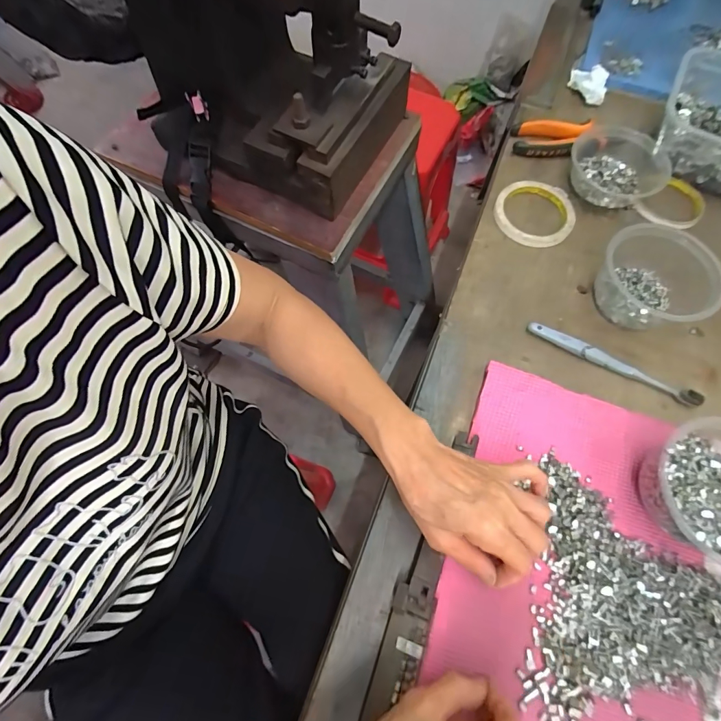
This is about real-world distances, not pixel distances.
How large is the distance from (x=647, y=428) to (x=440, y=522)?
0.806 feet

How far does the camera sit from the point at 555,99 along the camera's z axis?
573mm

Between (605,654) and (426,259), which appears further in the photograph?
(426,259)

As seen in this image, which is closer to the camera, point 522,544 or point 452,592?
point 522,544

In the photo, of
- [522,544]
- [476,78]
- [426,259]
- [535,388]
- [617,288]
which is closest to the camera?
[522,544]

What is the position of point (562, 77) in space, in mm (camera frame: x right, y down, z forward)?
(307, -430, 586)

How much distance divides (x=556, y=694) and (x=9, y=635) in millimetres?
373

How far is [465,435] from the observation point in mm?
374

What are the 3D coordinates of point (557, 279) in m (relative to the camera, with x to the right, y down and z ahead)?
(0.232, -0.096, 0.454)

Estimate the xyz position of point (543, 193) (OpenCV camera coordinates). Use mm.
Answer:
(236, -215, 497)

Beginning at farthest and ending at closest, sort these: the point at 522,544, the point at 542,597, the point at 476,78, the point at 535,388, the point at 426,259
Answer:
the point at 476,78
the point at 426,259
the point at 535,388
the point at 542,597
the point at 522,544

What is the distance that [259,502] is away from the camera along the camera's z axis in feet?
1.64

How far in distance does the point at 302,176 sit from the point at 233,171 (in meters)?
0.12

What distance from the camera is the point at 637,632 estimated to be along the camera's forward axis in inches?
12.09

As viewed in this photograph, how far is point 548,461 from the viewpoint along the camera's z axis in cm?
36.0

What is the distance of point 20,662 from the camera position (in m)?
0.22

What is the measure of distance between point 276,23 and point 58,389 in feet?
1.34

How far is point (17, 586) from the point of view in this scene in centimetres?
22.4

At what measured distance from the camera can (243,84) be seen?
470 millimetres

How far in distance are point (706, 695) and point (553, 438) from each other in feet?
0.70

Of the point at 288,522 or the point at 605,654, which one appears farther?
the point at 288,522

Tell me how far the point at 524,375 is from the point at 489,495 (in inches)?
6.07

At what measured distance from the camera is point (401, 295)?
1088mm
